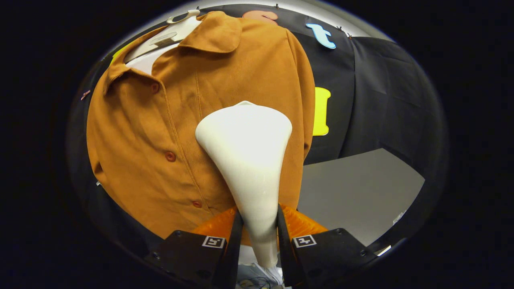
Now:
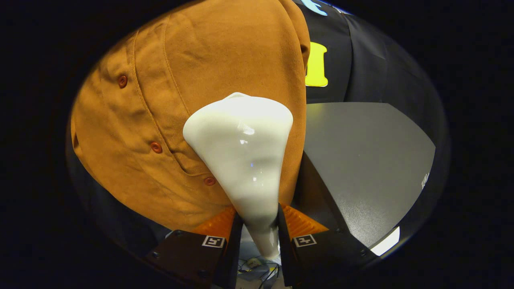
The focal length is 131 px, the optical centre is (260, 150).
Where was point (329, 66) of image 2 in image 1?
[331, 112]
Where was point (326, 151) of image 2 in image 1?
[317, 205]
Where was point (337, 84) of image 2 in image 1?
[338, 129]
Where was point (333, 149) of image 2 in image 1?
[322, 203]
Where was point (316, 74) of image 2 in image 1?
[318, 123]
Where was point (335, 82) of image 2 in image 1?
[335, 127]
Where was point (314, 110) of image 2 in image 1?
[312, 169]
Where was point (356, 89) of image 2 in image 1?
[356, 131]
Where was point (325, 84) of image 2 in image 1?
[326, 132]
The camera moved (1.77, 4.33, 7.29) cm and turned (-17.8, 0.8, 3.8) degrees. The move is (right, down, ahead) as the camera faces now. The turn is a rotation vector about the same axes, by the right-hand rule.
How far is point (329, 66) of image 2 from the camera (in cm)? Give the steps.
Same point in image 1: (331, 112)
Lens distortion: too large to triangulate
Estimated depth: about 50.5 cm
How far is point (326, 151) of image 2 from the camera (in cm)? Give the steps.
Same point in image 1: (317, 205)
Lens distortion: too large to triangulate
Estimated depth: about 17.7 cm
